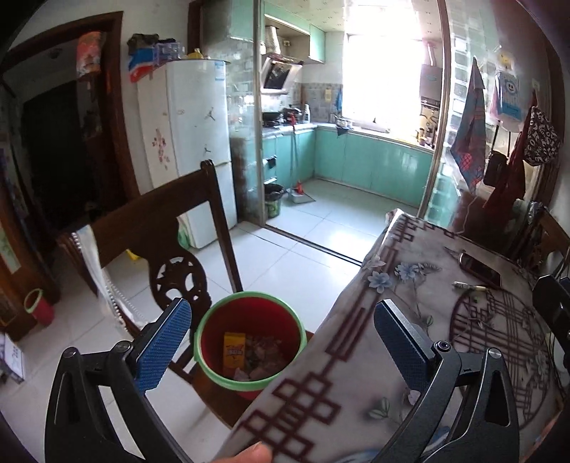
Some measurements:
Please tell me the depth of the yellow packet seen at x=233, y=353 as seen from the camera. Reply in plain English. 0.50 m, roughly.
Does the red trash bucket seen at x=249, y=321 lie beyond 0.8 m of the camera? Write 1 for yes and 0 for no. 0
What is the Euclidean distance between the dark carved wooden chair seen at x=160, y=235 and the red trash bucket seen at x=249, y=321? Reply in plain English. About 0.32 m, straight-line.
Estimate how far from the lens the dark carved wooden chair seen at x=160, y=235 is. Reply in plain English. The dark carved wooden chair seen at x=160, y=235 sits about 0.45 m away.
